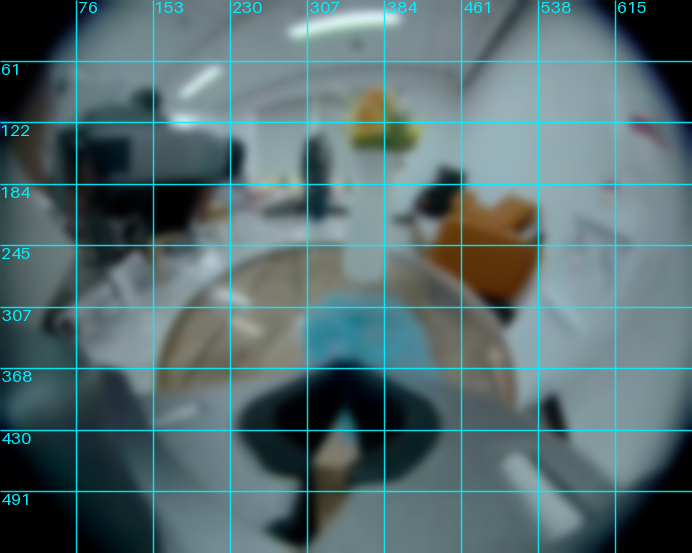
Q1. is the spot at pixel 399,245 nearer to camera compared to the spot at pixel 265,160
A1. yes

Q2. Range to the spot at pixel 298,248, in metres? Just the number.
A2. 0.49

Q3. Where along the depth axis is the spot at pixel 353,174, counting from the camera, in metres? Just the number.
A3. 3.20

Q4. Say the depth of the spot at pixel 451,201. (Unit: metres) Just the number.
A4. 1.87

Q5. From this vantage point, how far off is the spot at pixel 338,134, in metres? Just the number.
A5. 2.78

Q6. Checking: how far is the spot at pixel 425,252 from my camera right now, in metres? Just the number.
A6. 1.00

